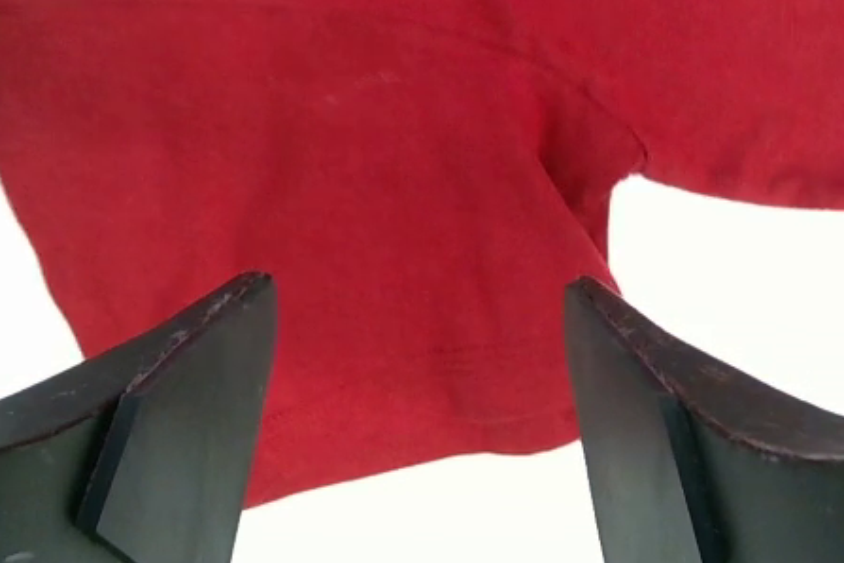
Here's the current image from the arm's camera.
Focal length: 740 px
Should you shift left or right to be lined up with the red cloth located at (x=340, y=14)? left
gripper pushed 43mm where it points... still short of the red cloth located at (x=340, y=14)? Yes or no? Yes.
